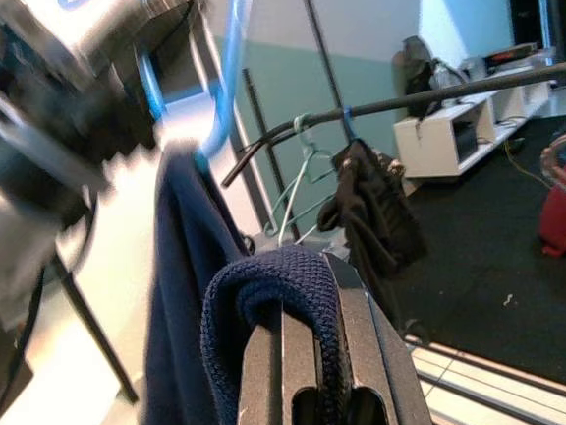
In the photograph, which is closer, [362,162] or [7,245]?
[7,245]

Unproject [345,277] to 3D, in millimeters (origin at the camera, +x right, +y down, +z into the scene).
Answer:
(14, 14, 88)

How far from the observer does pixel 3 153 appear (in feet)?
0.62

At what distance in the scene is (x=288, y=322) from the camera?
0.07 metres

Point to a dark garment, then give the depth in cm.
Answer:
[373, 215], 74.9 cm

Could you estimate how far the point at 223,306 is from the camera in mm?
84

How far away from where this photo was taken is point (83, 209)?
0.717 ft

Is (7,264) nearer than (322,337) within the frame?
No

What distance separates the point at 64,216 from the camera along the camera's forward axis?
0.697 ft

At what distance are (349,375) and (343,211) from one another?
66.2 centimetres

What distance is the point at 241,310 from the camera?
0.273 ft

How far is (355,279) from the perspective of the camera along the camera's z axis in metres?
0.09

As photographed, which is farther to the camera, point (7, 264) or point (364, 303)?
point (7, 264)

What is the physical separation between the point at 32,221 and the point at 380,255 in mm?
623

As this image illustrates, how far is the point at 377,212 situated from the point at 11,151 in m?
0.64

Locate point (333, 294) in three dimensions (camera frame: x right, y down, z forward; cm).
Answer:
(1.0, 1.6, 7.9)

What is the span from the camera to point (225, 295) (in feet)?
0.28
